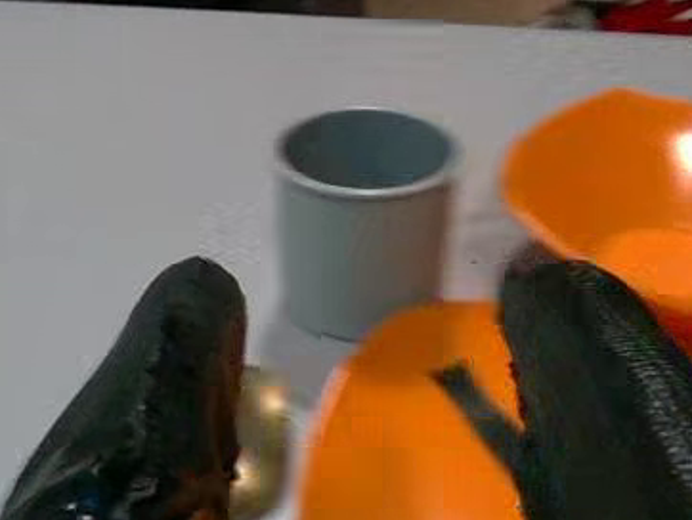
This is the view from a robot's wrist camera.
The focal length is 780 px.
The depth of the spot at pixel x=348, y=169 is 36.2 cm.
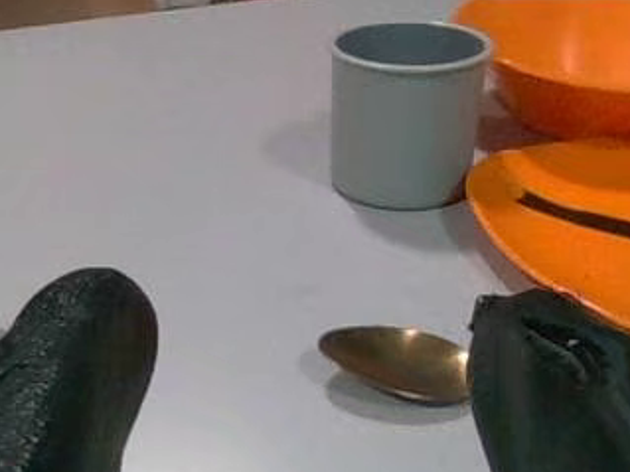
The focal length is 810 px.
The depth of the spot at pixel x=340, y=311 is 35.3 cm.
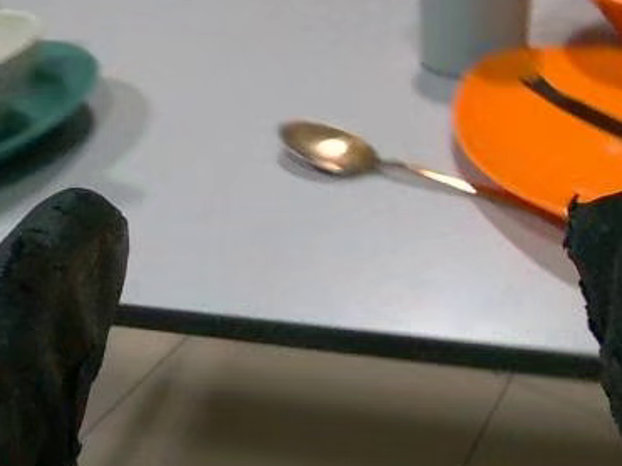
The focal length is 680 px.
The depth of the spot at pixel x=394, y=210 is 34.4 cm.
